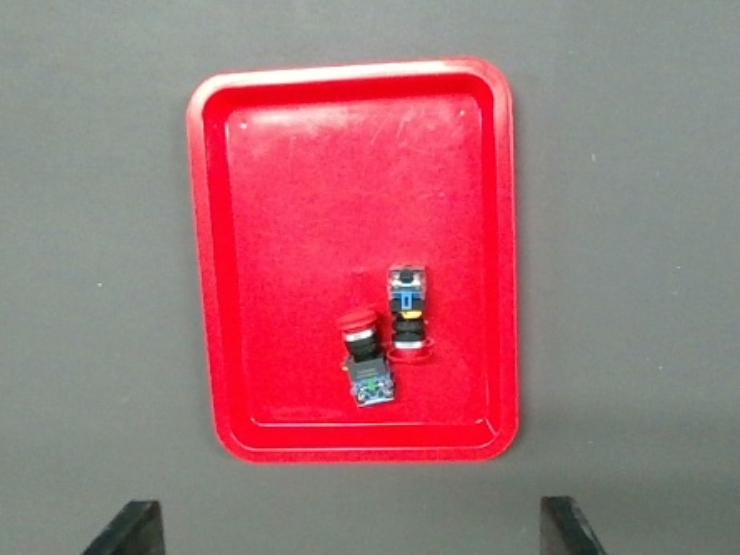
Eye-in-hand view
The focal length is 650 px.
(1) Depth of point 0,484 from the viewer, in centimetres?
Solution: roughly 64.1 cm
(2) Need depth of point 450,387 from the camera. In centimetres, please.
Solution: roughly 57.1 cm
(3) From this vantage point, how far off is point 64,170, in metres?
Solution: roughly 0.592 m
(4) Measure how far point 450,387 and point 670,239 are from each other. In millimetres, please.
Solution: roughly 225 mm
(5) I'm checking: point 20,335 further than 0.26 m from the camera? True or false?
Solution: true
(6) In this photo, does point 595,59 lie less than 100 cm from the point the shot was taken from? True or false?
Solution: true
